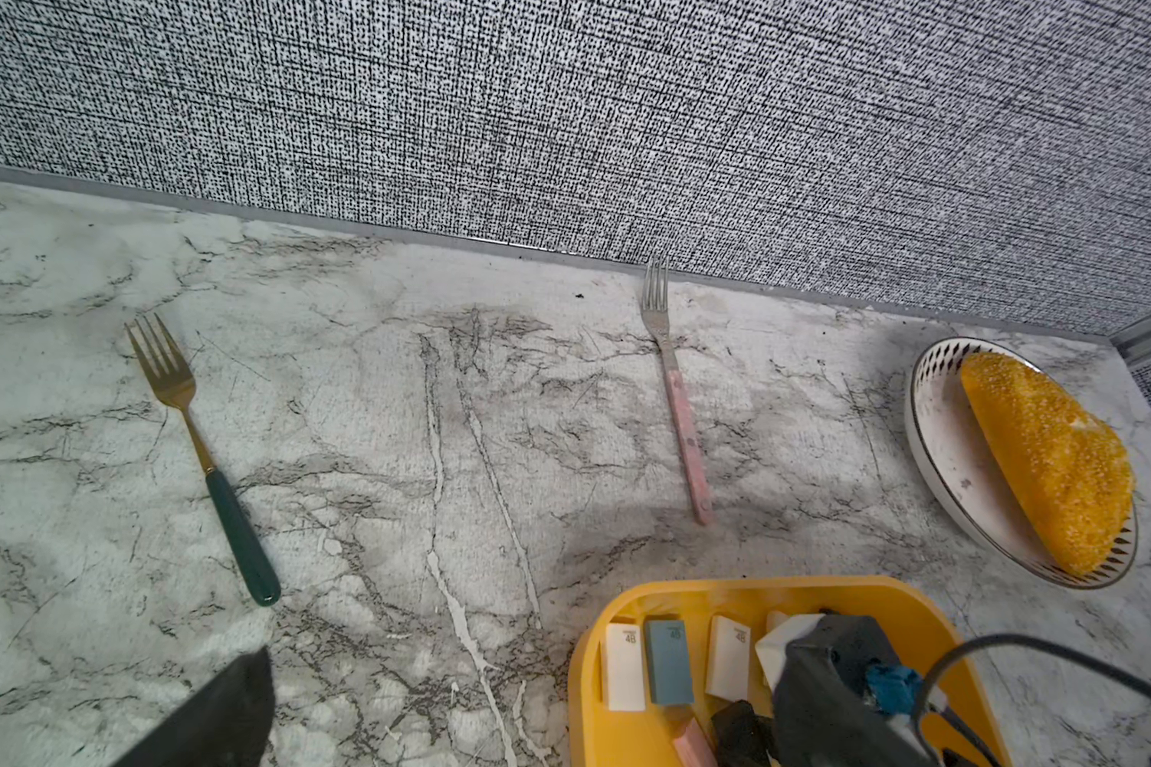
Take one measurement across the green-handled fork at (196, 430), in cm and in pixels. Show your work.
Real size ~ 20.1 cm
Edge pixels: (142, 318), (277, 599)
Size in pixels = sqrt((277 - 142)**2 + (599 - 318)**2) = 312 px
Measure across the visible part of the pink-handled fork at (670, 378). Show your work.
Real size ~ 21.3 cm
Edge pixels: (648, 265), (699, 523)
Size in pixels = sqrt((699 - 648)**2 + (523 - 265)**2) = 263 px
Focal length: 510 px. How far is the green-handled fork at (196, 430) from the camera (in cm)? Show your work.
Depth = focal length * real size / size in pixels = 510 * 20.1 / 312 = 32.9 cm
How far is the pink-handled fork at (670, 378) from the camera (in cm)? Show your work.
Depth = focal length * real size / size in pixels = 510 * 21.3 / 263 = 41.3 cm
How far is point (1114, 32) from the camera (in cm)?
34.0
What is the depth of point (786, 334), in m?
0.465
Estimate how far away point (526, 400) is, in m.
0.383
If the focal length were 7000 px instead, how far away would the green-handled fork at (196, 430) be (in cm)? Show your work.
Depth = focal length * real size / size in pixels = 7000 * 20.1 / 312 = 451.0 cm
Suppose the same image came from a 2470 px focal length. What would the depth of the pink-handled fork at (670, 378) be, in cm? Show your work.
Depth = focal length * real size / size in pixels = 2470 * 21.3 / 263 = 200.0 cm
